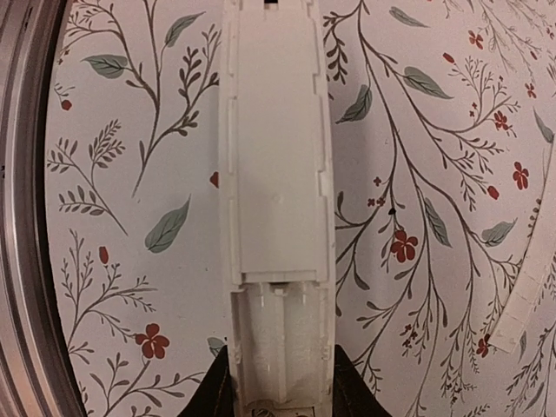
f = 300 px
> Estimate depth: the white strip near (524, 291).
13.5 cm
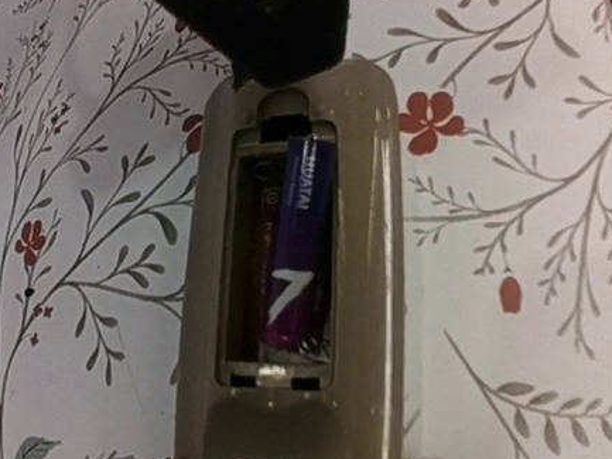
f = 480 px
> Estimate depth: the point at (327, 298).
9.5 cm
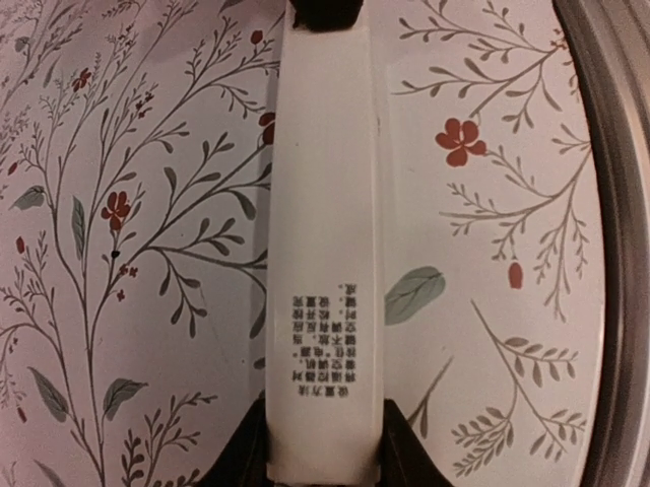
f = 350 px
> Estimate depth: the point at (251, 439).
7.1 cm
